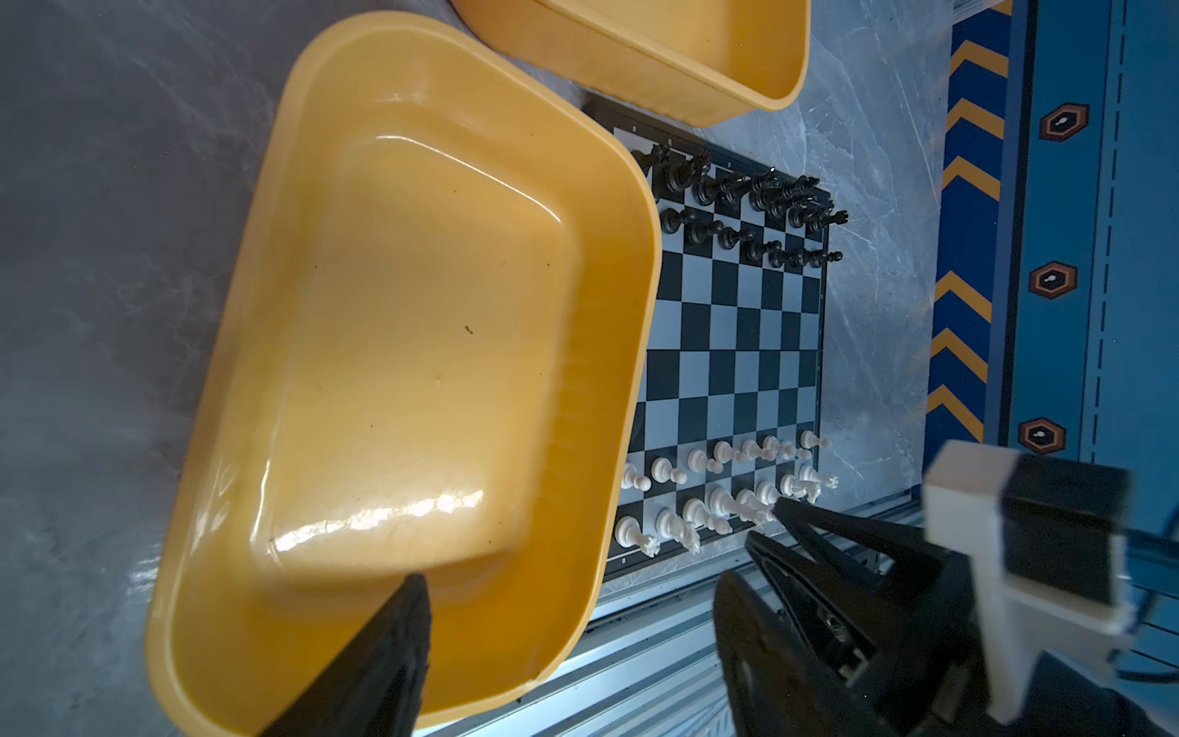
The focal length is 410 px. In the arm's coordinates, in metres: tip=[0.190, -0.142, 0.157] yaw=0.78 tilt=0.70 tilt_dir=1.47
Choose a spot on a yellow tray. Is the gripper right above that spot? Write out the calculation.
Yellow tray: pixel (411, 433)
Where the gripper would land: (417, 457)
Gap right in the image: about -0.003 m
Gap up in the image: about 0.011 m
Image right, in the arm's axes = (cos(yaw), sin(yaw)) = (cos(0.78), sin(0.78)) = (0.711, 0.703)
Image up, in the arm's axes = (-sin(yaw), cos(yaw)) = (-0.703, 0.711)
Move = gap right * image right + gap up * image up = -0.003 * (0.711, 0.703) + 0.011 * (-0.703, 0.711) = (-0.010, 0.006) m
Goal = tip + move = (0.190, -0.142) + (-0.010, 0.006) = (0.180, -0.136) m
Length of the move = sqrt((-0.010)^2 + 0.006^2) = 0.012 m
Lined up (within 0.02 m)? 0.012 < 0.02, so yes
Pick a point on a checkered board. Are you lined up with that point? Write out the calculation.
Checkered board: pixel (734, 346)
Where the gripper would land: (417, 457)
Gap right in the image: about 0.239 m
Gap up in the image: about 0.052 m
Image right, in the arm's axes = (cos(yaw), sin(yaw)) = (cos(0.78), sin(0.78)) = (0.711, 0.703)
Image up, in the arm's axes = (-sin(yaw), cos(yaw)) = (-0.703, 0.711)
Move = gap right * image right + gap up * image up = 0.239 * (0.711, 0.703) + 0.052 * (-0.703, 0.711) = (0.133, 0.205) m
Goal = tip + move = (0.190, -0.142) + (0.133, 0.205) = (0.323, 0.063) m
Length of the move = sqrt(0.133^2 + 0.205^2) = 0.244 m
Lined up (within 0.02 m)? 0.244 >= 0.02, so no
